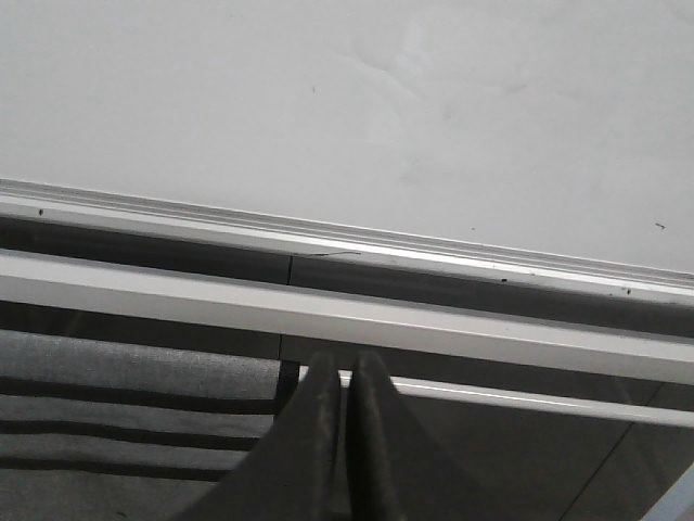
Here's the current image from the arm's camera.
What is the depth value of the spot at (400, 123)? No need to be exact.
9 inches
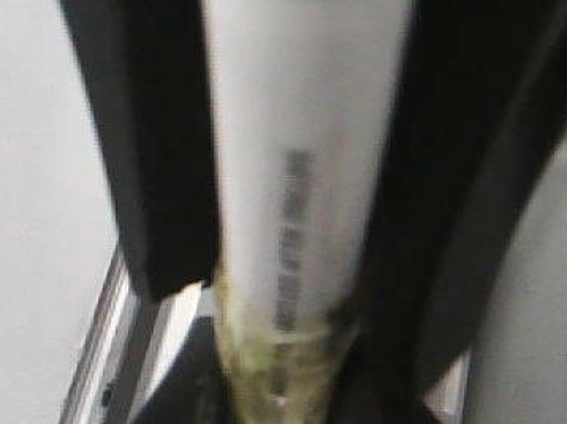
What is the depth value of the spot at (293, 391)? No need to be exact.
4 inches
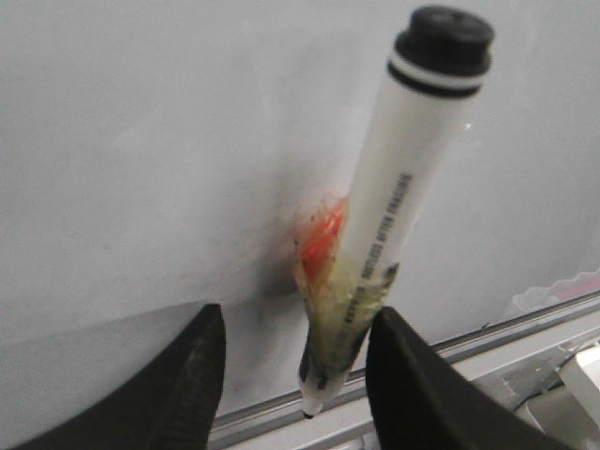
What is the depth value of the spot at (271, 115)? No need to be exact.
4 inches
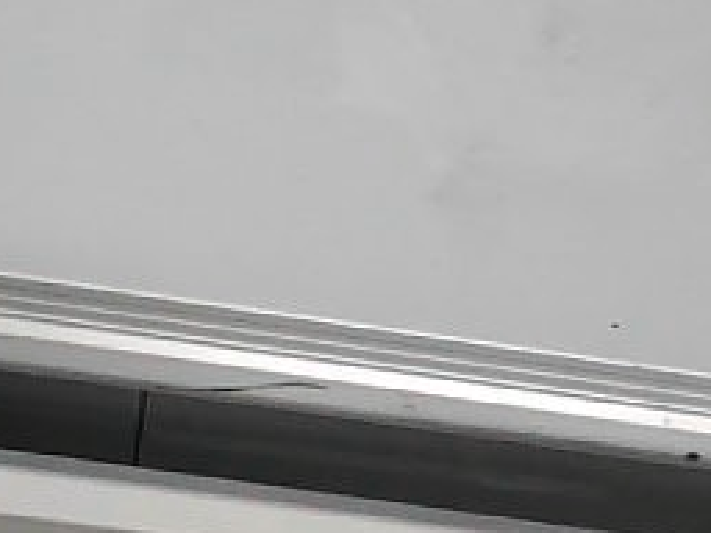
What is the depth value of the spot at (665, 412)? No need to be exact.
11 inches
